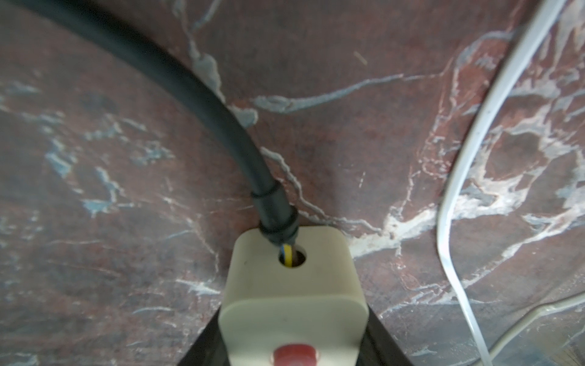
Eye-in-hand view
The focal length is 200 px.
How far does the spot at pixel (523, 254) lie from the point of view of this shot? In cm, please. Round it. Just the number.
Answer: 12
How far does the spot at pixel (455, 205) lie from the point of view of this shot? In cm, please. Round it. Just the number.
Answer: 9
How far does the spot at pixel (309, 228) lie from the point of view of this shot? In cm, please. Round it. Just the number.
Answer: 9
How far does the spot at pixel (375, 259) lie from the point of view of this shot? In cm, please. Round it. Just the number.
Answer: 10
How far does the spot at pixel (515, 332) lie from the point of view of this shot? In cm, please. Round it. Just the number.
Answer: 18
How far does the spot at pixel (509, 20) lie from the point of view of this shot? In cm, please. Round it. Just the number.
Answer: 6
